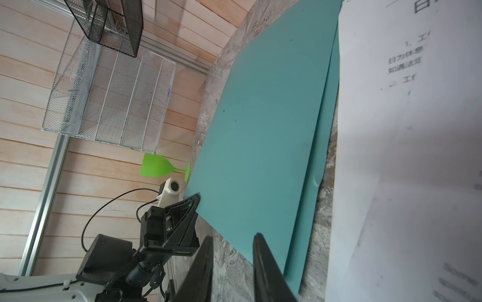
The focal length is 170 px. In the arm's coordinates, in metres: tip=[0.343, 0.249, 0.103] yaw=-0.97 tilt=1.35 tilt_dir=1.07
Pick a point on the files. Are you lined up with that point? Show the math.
Files: at (404, 156)
Spot straight below the gripper: (329, 249)
Error right in the picture ≈ 0.066 m
Error up in the picture ≈ 0.041 m
Picture right, in the arm's axes = (cos(yaw), sin(yaw)) = (cos(-0.97), sin(-0.97)) = (0.565, -0.825)
Picture up, in the arm's axes = (-sin(yaw), cos(yaw)) = (0.825, 0.565)
Move = error right * picture right + error up * picture up = 0.066 * (0.565, -0.825) + 0.041 * (0.825, 0.565) = (0.071, -0.031) m
New position = tip + move = (0.343, 0.249) + (0.071, -0.031) = (0.414, 0.218) m
Length of the move = sqrt(0.071^2 + (-0.031)^2) = 0.077 m
Lined up (within 0.02 m)? 0.077 >= 0.02, so no
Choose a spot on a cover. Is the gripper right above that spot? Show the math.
Cover: at (260, 117)
Spot straight below the gripper: (329, 249)
Error right in the picture ≈ -0.038 m
Error up in the picture ≈ 0.152 m
Picture right, in the arm's axes = (cos(yaw), sin(yaw)) = (cos(-0.97), sin(-0.97)) = (0.565, -0.825)
Picture up, in the arm's axes = (-sin(yaw), cos(yaw)) = (0.825, 0.565)
Move = error right * picture right + error up * picture up = -0.038 * (0.565, -0.825) + 0.152 * (0.825, 0.565) = (0.104, 0.117) m
New position = tip + move = (0.343, 0.249) + (0.104, 0.117) = (0.447, 0.366) m
Length of the move = sqrt(0.104^2 + 0.117^2) = 0.157 m
Lined up (within 0.02 m)? 0.157 >= 0.02, so no
